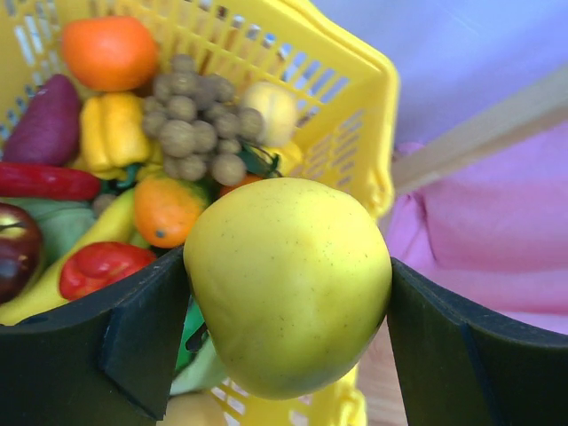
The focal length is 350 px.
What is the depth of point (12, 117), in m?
0.30
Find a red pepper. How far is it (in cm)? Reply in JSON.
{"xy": [95, 266], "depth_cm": 24.0}
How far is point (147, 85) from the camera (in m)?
0.33
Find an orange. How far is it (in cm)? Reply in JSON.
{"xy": [109, 51], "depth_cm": 28.0}
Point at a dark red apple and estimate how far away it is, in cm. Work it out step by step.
Position in the image: (20, 232)
Edges: (21, 209), (21, 289)
Size in pixels = 289 - 209 = 80 px
Actual size: about 5.9 cm
Distance = focal length * actual size / size in pixels = 350 * 5.9 / 80 = 25.8 cm
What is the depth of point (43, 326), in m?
0.07
